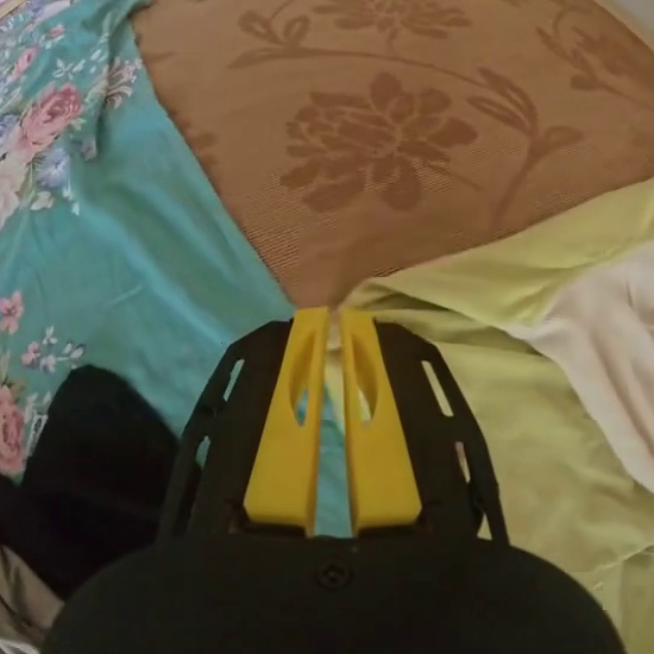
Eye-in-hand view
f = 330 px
Let me check the distance from the yellow hoodie seen at (586, 448) to the spot at (517, 460). Report lengths in meters. Reply in plain English.
=> Around 0.062 metres, point to point.
Let me check the distance from the brown flowered mat seen at (384, 92) to the spot at (432, 516). Report lengths in meters. Reply in plain English.
=> Around 0.354 metres, point to point.
Let me check the distance from the spot at (303, 80) to the teal flowered sheet seen at (63, 234). Report lengths in meters. Reply in plain English.
=> Around 0.275 metres, point to point.
Let me check the distance from the spot at (414, 30) to the spot at (94, 182). Report lengths in meters. Reply in plain English.
=> Around 0.399 metres, point to point.
Let me check the distance from the spot at (161, 190) to the spot at (605, 224). Report lengths in meters. Reply in plain English.
=> Around 0.389 metres, point to point.
Is the brown flowered mat seen at (384, 92) further back in the scene than the teal flowered sheet seen at (63, 234)?
=> yes
